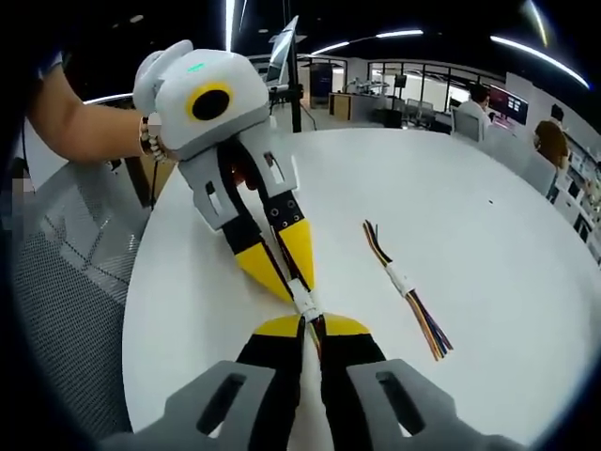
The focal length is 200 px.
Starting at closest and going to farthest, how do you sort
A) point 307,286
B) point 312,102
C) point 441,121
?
point 307,286, point 441,121, point 312,102

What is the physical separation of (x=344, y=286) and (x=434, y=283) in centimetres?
8.9

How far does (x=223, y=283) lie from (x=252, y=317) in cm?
4.6

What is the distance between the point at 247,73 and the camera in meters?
0.084

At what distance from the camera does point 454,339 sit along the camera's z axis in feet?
0.353

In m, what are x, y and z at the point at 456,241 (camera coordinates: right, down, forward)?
(0.184, 0.019, 0.192)

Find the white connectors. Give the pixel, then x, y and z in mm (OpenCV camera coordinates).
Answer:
(305,301), at (-1, 51, 130)

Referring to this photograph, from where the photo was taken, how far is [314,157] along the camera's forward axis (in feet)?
1.272

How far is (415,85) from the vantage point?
366.1 centimetres

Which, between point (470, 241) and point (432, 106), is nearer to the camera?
point (470, 241)

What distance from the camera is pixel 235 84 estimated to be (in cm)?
8.4

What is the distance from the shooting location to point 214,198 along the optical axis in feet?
0.418

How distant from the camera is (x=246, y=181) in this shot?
160 millimetres

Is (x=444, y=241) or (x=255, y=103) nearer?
(x=255, y=103)

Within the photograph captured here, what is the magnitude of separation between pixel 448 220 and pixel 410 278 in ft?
0.431

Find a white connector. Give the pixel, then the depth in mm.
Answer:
(402, 280), 154 mm

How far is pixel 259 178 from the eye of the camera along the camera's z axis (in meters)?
0.131

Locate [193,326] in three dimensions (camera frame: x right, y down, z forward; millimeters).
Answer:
(-93, 82, 128)

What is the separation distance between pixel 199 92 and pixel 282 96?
0.557 metres
